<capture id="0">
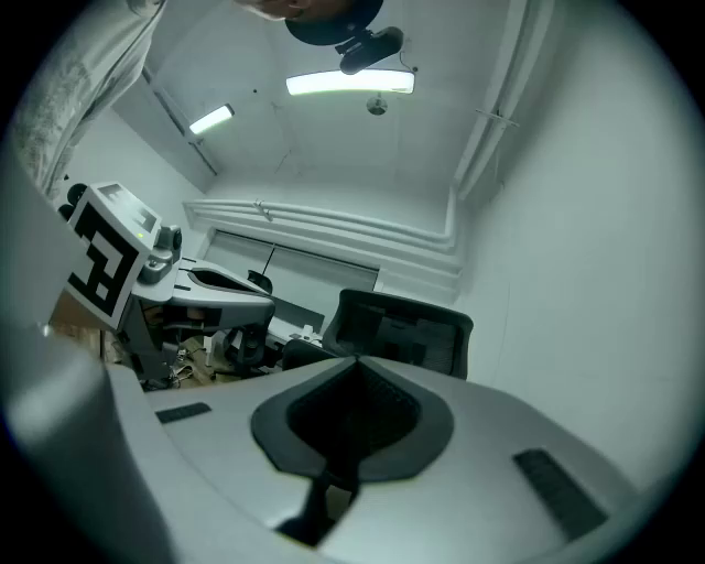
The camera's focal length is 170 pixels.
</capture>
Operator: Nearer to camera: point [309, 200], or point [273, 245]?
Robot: Point [309, 200]
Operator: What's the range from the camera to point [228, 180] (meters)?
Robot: 2.51m
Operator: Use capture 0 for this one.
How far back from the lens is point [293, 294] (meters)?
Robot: 2.33m
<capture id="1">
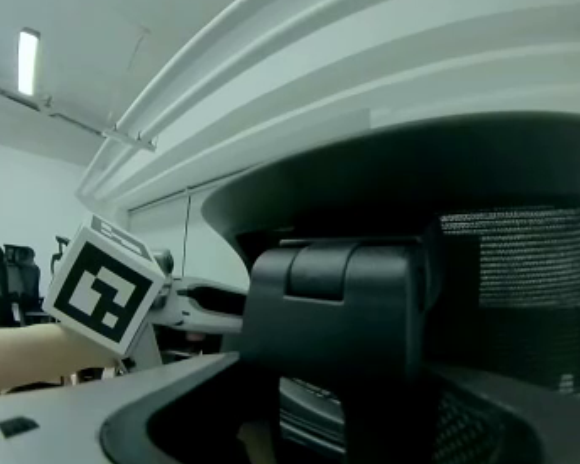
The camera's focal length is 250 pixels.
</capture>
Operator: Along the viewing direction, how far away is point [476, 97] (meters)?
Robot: 0.72m
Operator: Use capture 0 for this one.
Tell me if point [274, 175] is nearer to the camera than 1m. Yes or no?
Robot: No
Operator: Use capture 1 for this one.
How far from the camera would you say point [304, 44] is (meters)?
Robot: 0.94m
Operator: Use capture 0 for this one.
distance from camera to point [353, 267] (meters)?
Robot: 2.28m
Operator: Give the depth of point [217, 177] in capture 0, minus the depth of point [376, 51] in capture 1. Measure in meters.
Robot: 1.71m
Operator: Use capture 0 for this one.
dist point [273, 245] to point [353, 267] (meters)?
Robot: 1.38m
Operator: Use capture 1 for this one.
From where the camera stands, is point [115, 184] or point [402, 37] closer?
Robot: Point [402, 37]
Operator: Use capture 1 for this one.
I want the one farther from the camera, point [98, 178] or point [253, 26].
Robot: Point [98, 178]
